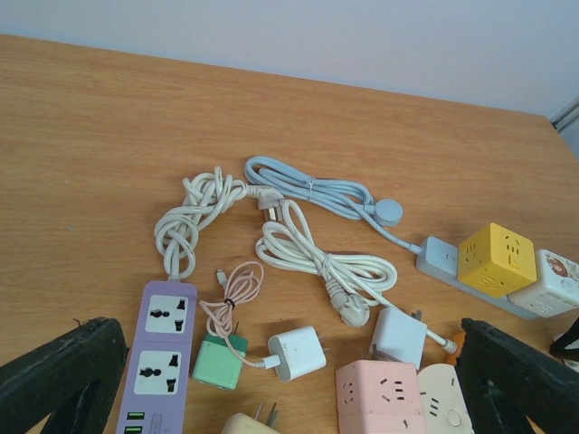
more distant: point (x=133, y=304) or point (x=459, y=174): point (x=459, y=174)
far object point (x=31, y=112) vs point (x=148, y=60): point (x=148, y=60)
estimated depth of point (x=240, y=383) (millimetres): 333
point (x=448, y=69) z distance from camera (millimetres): 651
